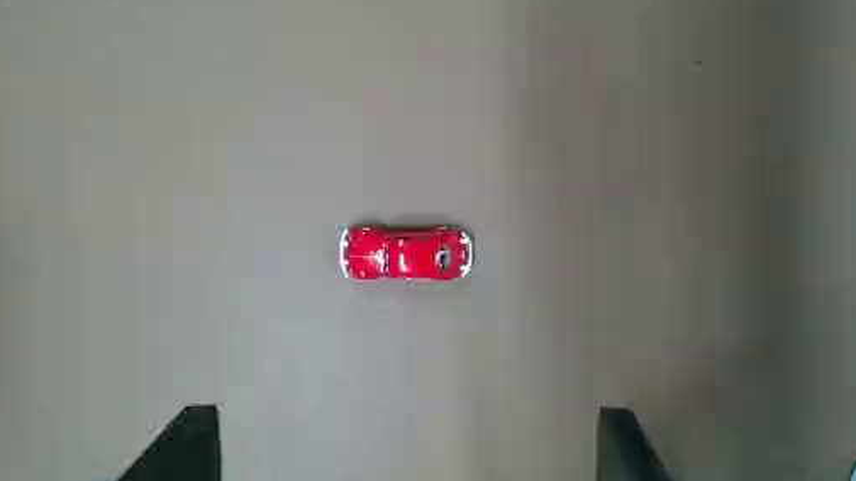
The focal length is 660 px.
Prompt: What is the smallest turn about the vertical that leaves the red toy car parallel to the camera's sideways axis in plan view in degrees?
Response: 0 degrees

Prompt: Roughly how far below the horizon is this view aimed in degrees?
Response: 81 degrees

